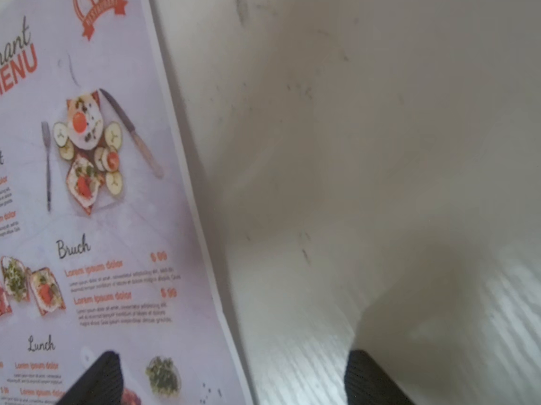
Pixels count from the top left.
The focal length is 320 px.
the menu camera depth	6 inches
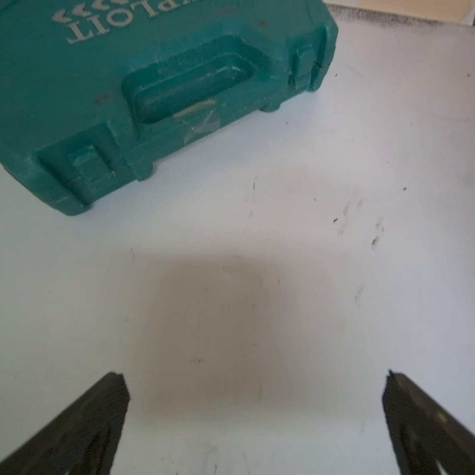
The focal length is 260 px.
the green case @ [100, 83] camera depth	6 inches
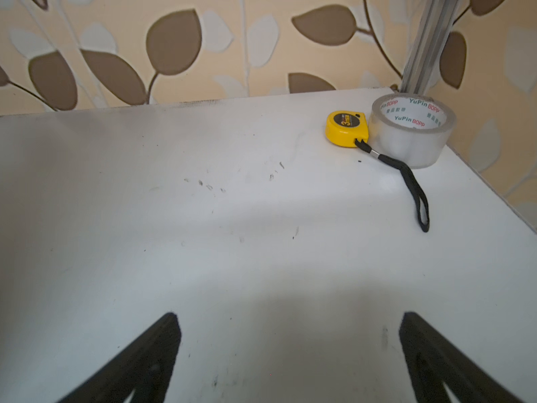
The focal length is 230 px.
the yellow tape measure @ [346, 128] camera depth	11 inches
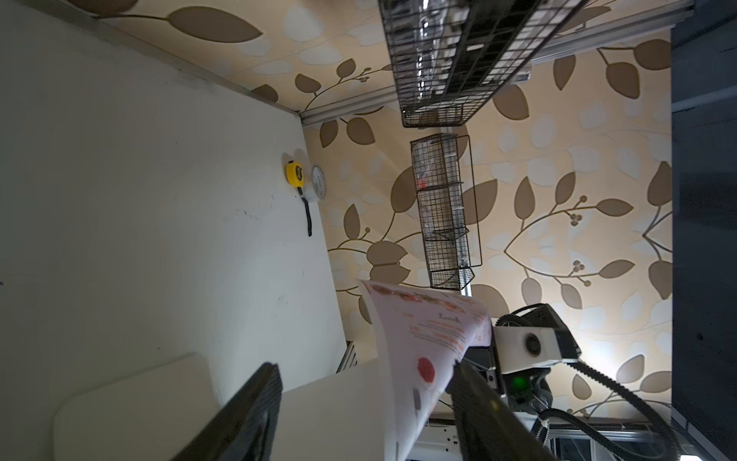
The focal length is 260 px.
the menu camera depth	8 inches
